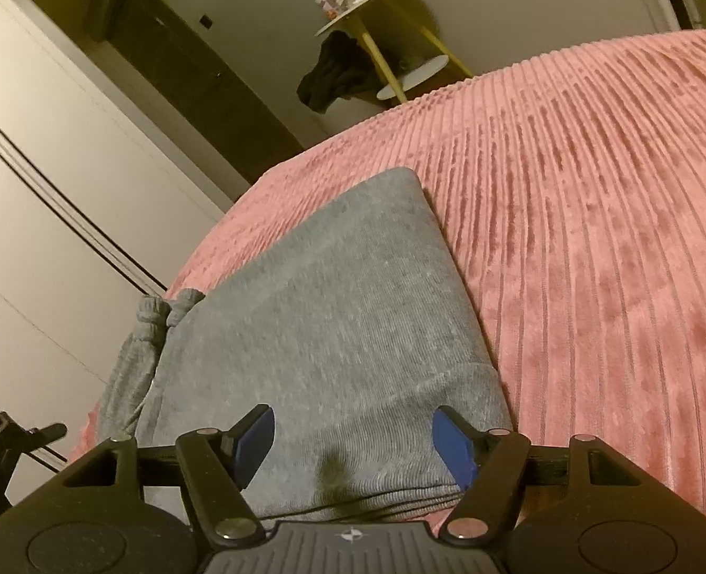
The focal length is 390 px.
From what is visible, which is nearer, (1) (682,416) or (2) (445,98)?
(1) (682,416)

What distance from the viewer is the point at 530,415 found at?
13.0cm

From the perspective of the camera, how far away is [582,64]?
0.868 ft

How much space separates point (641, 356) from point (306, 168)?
53.5cm

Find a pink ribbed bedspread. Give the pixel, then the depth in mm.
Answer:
(611, 219), 158 mm

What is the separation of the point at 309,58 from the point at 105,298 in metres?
1.819

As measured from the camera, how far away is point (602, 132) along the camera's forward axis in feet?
0.651

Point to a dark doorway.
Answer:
[189,65]

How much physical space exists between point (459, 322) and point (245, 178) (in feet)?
10.735

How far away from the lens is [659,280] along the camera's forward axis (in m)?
0.122

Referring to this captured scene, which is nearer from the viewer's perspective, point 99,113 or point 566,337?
point 566,337

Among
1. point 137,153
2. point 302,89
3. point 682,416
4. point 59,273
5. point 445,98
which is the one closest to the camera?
point 682,416

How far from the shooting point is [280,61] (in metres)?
2.247

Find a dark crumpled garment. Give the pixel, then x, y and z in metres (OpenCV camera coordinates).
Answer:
(330, 73), at (-0.116, -1.097, 1.782)

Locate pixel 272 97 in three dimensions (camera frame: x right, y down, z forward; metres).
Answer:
(-0.596, -1.417, 2.607)

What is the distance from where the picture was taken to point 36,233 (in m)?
1.138

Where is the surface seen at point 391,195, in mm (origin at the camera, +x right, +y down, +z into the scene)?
(24, -59, 246)

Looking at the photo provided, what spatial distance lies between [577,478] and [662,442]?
61 millimetres

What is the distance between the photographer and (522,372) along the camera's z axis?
0.144 metres

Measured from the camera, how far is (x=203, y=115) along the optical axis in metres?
2.782
